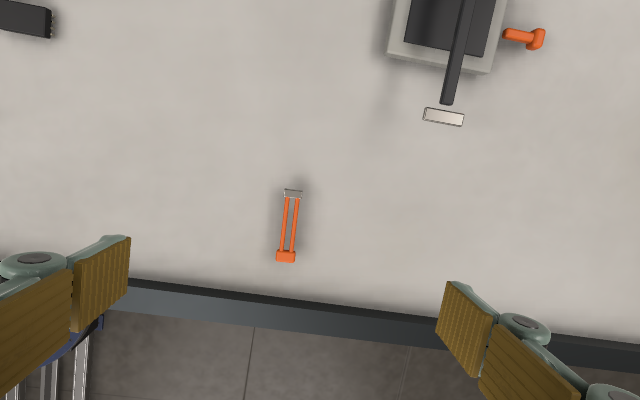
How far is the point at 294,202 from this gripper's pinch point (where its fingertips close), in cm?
21.3

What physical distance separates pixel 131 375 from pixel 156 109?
4.280ft

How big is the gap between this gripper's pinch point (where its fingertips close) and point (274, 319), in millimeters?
228

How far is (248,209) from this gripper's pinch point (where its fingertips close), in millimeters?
219

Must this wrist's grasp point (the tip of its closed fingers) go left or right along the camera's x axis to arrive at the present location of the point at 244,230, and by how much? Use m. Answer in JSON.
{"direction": "left", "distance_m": 0.071}

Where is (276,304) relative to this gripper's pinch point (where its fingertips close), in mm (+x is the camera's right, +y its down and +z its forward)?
(-34, 72, 206)

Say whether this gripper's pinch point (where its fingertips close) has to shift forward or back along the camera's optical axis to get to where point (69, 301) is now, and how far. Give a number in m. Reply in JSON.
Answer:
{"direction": "back", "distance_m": 0.058}

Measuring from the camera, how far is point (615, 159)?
0.422 meters

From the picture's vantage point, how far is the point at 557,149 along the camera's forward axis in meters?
0.416

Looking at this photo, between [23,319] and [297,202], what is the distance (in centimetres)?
27.9

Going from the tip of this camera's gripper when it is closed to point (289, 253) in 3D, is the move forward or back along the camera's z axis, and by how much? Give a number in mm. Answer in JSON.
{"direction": "forward", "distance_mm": 193}

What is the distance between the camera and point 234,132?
15.30 inches

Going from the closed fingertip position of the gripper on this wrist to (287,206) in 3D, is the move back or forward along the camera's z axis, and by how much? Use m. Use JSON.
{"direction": "forward", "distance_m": 0.184}

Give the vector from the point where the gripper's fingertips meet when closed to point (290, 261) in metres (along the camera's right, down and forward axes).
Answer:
(-0.017, 0.020, 0.194)

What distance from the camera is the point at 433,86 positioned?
39.4 centimetres

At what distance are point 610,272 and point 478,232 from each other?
18.6 cm

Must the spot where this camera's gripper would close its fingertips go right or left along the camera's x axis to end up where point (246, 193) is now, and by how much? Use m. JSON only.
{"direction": "left", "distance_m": 0.068}

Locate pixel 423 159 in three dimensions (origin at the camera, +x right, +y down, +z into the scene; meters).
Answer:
(0.120, -0.047, 0.407)

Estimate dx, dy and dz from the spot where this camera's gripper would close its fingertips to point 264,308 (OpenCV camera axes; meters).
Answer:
(-0.047, 0.076, 0.204)

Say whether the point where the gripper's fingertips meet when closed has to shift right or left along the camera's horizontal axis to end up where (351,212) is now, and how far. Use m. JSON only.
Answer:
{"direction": "right", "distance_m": 0.053}
